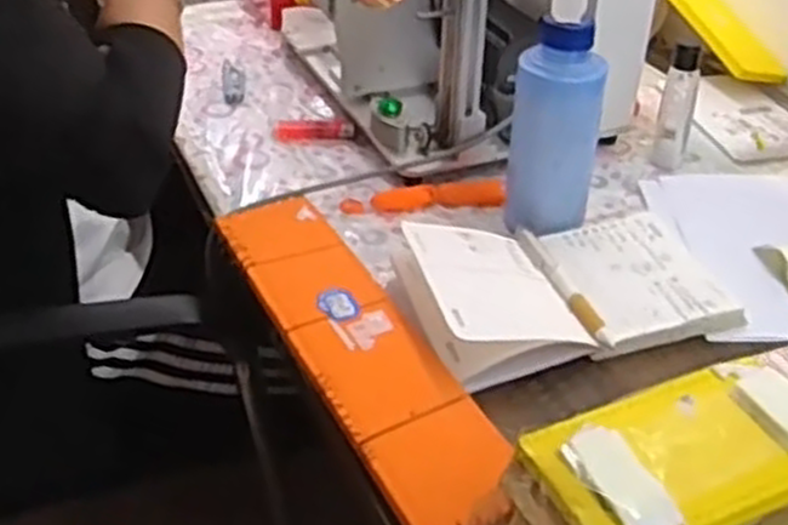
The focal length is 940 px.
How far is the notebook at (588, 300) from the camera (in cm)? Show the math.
Edge pixels: (393, 257), (742, 322)
Real size ~ 25.6 cm
Size in pixels = sqrt((742 - 393)**2 + (322 - 257)**2) = 355 px
Depth = focal length * real size / size in pixels = 940 * 25.6 / 355 = 67.8 cm
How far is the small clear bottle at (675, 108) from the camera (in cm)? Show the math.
Edge pixels: (691, 43), (664, 172)
Real size ~ 11.8 cm
Size in pixels = sqrt((691 - 664)**2 + (172 - 43)**2) = 132 px
Depth = focal length * real size / size in pixels = 940 * 11.8 / 132 = 84.0 cm
